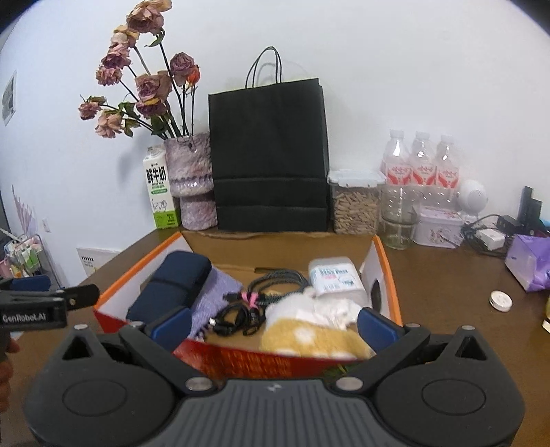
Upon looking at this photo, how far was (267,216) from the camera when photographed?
0.56 meters

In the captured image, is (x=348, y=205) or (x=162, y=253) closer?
(x=162, y=253)

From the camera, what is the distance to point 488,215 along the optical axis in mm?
478

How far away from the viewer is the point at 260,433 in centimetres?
3.9

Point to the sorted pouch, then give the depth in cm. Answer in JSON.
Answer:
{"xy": [172, 285], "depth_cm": 29.4}

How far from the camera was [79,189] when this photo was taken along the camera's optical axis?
0.87 meters

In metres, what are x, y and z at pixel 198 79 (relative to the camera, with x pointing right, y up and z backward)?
(-0.137, 0.302, -0.369)

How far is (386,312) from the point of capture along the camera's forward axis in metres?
0.23

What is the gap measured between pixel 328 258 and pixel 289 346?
20.5cm

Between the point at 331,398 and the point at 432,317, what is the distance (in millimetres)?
310

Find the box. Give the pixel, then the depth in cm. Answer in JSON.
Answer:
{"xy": [387, 272], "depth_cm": 26.6}

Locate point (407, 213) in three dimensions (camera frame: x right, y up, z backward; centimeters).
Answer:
(26.2, 7.0, -45.8)

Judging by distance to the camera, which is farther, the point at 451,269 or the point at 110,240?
the point at 110,240

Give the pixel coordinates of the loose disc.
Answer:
(501, 301)

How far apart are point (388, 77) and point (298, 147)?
0.929ft

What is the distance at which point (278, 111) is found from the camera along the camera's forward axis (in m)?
0.46

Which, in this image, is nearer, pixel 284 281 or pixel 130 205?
pixel 284 281

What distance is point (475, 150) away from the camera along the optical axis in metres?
0.44

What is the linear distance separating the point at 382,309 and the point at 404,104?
0.48 meters

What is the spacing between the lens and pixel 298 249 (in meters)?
0.39
